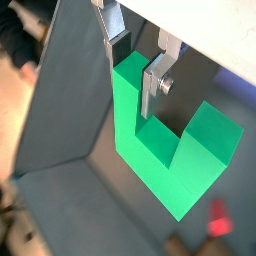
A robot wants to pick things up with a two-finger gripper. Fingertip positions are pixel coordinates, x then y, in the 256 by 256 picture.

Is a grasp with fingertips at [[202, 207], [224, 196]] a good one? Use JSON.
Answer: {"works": false, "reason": "slips"}

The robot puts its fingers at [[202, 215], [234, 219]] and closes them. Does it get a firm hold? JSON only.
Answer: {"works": true}

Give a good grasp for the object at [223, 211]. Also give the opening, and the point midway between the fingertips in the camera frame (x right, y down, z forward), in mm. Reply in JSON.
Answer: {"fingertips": [[214, 238], [223, 196]], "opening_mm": 65, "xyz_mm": [182, 131, 300]}

